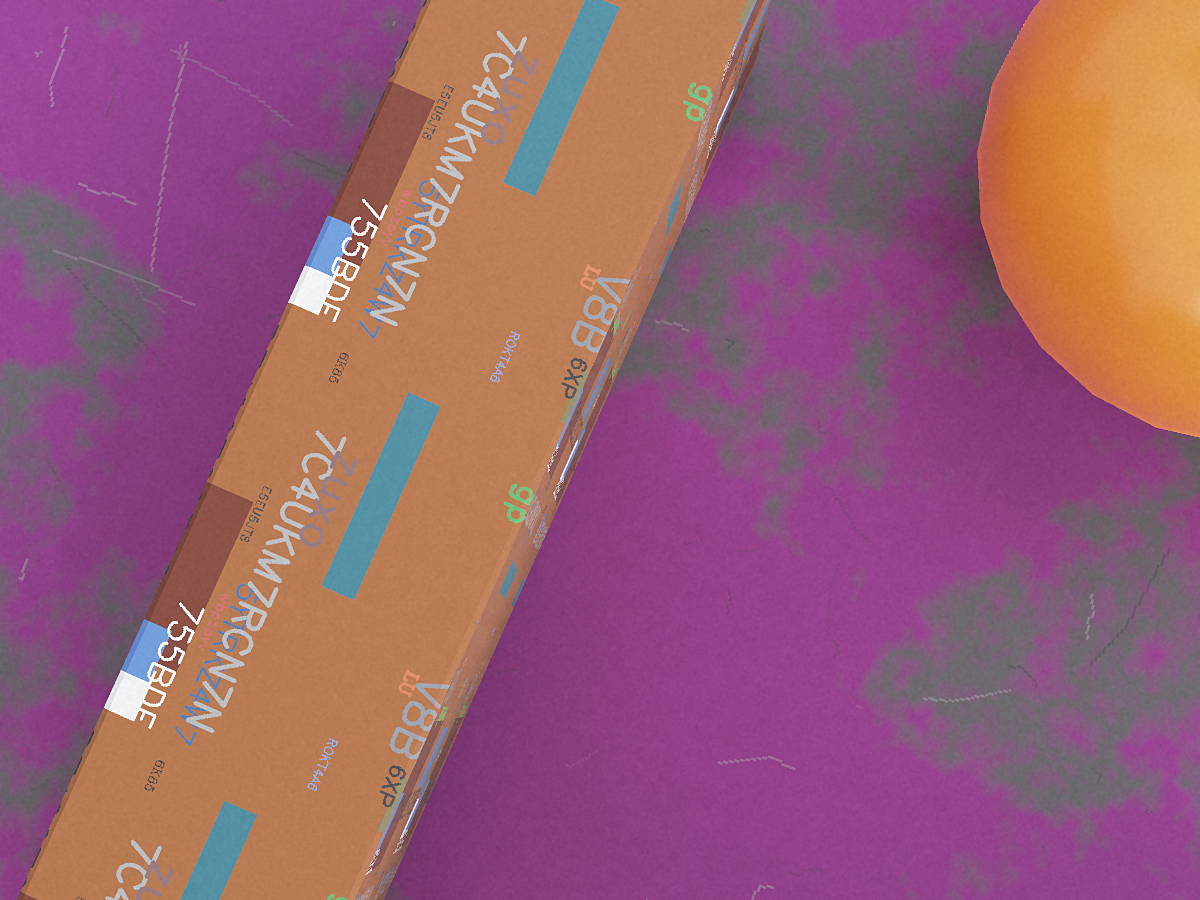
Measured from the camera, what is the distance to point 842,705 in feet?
1.50

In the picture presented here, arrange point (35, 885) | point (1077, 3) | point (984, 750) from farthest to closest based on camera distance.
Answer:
point (984, 750) > point (1077, 3) > point (35, 885)

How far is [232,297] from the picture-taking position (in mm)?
463

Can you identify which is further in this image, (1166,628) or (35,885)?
(1166,628)

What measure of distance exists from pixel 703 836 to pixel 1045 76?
0.13 meters

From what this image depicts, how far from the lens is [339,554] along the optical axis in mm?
372

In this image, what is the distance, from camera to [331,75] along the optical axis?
0.47m

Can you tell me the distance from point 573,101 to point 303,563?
6.9cm

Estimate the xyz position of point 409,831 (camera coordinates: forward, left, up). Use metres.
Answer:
(0.439, 0.029, -0.057)

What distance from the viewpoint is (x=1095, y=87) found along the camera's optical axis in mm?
402

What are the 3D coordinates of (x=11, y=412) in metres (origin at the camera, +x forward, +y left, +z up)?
(0.462, 0.093, 0.006)

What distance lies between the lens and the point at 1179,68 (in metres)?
0.40

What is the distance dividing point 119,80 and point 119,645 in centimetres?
9.0

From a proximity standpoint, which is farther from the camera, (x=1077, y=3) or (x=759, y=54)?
(x=759, y=54)

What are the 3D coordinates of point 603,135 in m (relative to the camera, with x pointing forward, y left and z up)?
(0.376, 0.000, 0.041)

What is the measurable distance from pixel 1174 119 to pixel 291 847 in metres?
0.15

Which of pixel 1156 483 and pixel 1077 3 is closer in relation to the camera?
pixel 1077 3

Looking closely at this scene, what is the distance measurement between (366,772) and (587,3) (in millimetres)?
103

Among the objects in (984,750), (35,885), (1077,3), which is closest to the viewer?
(35,885)

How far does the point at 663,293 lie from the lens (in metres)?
0.46

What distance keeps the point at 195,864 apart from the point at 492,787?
0.312ft

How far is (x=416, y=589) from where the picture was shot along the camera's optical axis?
0.37 m

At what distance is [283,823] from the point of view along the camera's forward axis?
369mm
